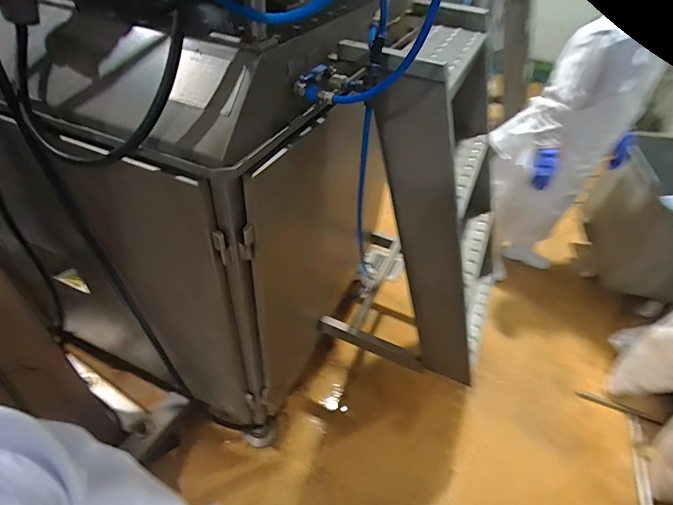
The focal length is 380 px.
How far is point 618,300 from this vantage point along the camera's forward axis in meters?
1.94

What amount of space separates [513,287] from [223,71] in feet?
6.19

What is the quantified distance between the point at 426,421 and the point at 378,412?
18.5 centimetres

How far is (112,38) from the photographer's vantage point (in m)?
0.69

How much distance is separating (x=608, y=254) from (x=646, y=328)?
1.972 feet

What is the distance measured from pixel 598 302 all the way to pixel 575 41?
1.27 m

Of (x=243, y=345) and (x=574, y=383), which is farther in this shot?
(x=574, y=383)

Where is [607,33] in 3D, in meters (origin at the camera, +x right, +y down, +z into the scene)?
(0.918, -0.743, 1.295)

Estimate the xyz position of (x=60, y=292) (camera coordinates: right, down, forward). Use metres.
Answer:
(-0.895, 0.131, 1.237)

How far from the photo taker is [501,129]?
1.77m

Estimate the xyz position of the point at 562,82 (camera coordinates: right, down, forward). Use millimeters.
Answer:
(819, -616, 1381)

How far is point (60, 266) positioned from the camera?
1149 mm

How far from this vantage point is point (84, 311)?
132.2cm

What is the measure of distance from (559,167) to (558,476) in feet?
3.91

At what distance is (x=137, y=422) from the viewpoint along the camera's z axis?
1270 millimetres

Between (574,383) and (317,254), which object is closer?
(317,254)

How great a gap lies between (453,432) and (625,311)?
1168mm

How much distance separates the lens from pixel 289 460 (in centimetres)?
131.1

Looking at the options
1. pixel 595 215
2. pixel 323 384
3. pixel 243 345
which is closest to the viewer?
pixel 243 345

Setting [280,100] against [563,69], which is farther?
[563,69]

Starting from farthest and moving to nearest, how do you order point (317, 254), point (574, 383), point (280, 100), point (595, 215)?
point (595, 215), point (574, 383), point (317, 254), point (280, 100)

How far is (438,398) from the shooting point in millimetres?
1522

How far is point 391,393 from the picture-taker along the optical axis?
1.52 m
